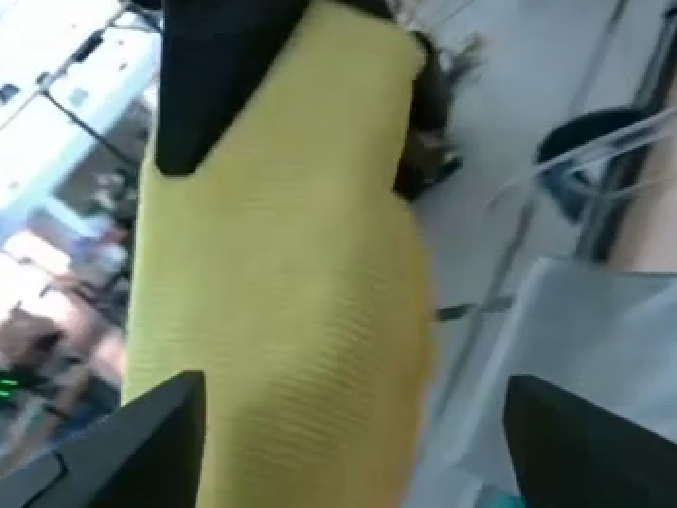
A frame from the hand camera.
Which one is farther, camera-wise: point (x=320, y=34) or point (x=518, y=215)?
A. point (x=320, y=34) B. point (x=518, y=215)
B
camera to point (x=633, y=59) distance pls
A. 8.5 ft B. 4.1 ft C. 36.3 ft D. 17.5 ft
A
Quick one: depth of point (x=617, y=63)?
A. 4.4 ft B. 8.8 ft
B
